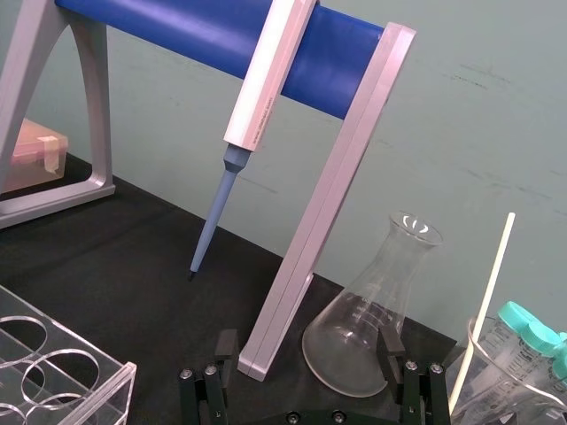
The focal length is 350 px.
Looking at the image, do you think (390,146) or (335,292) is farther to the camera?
(390,146)

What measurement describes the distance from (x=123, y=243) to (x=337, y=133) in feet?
1.38

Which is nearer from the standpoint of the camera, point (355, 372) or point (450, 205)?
point (355, 372)

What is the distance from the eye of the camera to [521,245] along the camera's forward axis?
1.964 ft

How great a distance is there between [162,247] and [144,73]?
514 millimetres

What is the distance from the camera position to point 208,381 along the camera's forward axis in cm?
14.4

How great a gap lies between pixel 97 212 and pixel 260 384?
0.28m

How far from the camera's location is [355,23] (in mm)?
241

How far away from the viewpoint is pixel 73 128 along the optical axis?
856mm

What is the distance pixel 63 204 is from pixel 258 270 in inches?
8.93

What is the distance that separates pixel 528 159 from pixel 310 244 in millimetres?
489

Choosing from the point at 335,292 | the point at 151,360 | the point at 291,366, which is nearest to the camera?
the point at 151,360

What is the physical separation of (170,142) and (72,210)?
1.343 ft

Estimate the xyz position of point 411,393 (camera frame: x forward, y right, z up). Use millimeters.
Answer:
(143, 51, -73)

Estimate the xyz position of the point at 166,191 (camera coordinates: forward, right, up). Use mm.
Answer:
(820, -282, 62)

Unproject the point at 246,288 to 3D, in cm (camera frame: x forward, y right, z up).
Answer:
(37.6, -4.3, -7.6)

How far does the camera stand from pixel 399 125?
23.67 inches

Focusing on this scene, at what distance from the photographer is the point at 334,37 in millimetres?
242

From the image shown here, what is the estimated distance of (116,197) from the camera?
448 mm

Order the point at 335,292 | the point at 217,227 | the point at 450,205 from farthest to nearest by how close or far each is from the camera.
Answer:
the point at 450,205 → the point at 217,227 → the point at 335,292

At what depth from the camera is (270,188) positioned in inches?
28.39

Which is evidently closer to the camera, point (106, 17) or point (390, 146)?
point (106, 17)

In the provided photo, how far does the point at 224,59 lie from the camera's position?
10.25 inches
